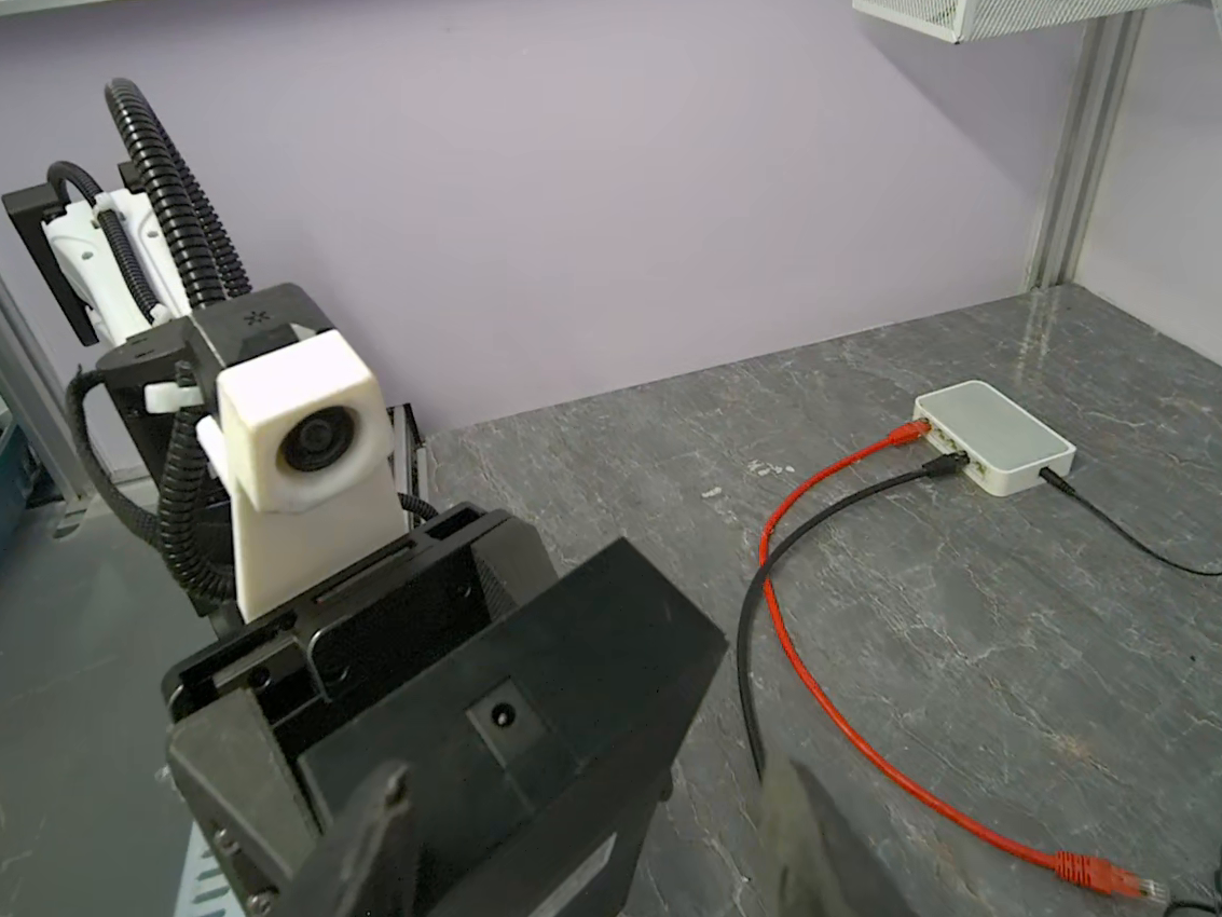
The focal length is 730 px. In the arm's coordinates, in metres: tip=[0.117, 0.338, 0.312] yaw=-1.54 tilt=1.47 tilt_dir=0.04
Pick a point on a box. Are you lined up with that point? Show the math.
Box: at (503, 752)
Spot straight below the gripper: below the picture
Gap right in the picture ≈ -0.014 m
Gap up in the picture ≈ 0.013 m
Picture right, in the arm's axes = (cos(yaw), sin(yaw)) = (cos(-1.54), sin(-1.54)) = (0.031, -1.000)
Picture up, in the arm's axes = (-sin(yaw), cos(yaw)) = (1.000, 0.031)
Move = gap right · picture right + gap up · picture up = -0.014 · (0.031, -1.000) + 0.013 · (1.000, 0.031) = (0.013, 0.014) m
Target = tip + move = (0.117, 0.338) + (0.013, 0.014) = (0.130, 0.352) m
Distance to move = √(0.013² + 0.014²) = 0.019 m
Lined up (within 0.02 m)? 0.019 < 0.02, so yes
